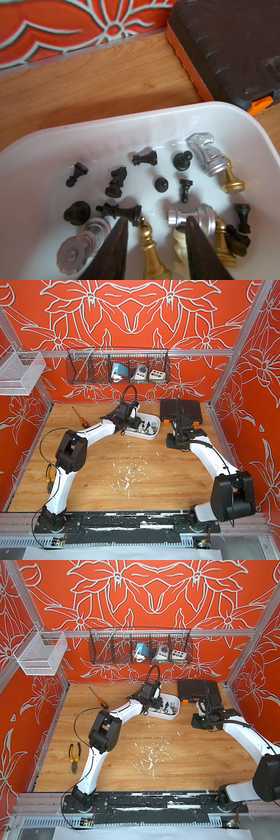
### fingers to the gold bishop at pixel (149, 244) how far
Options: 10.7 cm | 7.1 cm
7.1 cm

